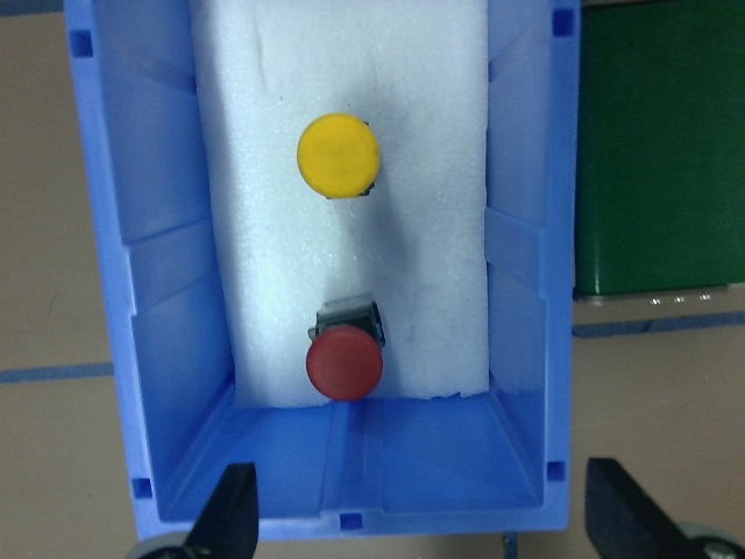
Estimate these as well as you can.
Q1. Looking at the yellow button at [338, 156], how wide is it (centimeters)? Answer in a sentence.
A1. Width-wise, the yellow button at [338, 156] comes in at 3.7 cm.

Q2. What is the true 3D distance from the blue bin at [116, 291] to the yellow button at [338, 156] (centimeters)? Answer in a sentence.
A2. The distance of the blue bin at [116, 291] from the yellow button at [338, 156] is about 11.4 cm.

